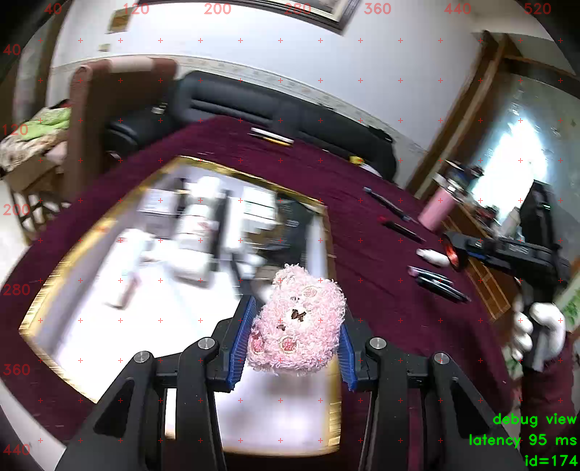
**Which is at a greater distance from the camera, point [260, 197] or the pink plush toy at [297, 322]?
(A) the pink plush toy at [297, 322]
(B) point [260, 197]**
B

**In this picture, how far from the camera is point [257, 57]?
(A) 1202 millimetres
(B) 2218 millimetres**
A

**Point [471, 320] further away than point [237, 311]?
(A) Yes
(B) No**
A

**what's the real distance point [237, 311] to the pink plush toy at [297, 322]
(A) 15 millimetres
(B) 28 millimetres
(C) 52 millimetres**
B

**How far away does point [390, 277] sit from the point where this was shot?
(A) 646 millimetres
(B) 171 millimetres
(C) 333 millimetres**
C

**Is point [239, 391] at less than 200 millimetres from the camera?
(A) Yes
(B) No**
A

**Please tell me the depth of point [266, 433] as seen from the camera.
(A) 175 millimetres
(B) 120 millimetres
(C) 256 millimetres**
B

